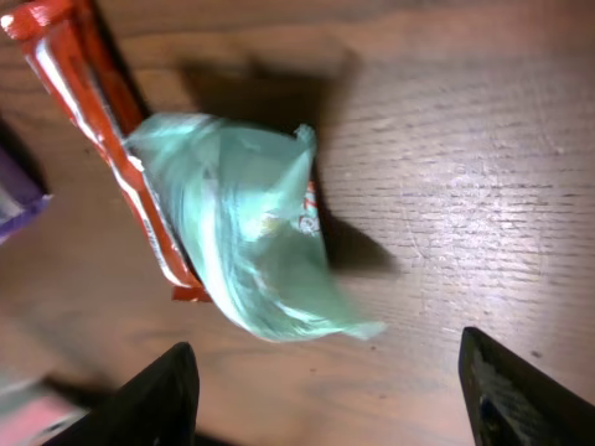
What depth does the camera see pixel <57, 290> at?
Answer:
approx. 411 mm
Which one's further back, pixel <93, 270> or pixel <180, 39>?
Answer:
pixel <93, 270>
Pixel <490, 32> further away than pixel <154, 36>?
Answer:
no
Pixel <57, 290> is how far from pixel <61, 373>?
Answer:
approx. 280 mm
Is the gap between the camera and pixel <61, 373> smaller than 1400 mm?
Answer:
yes
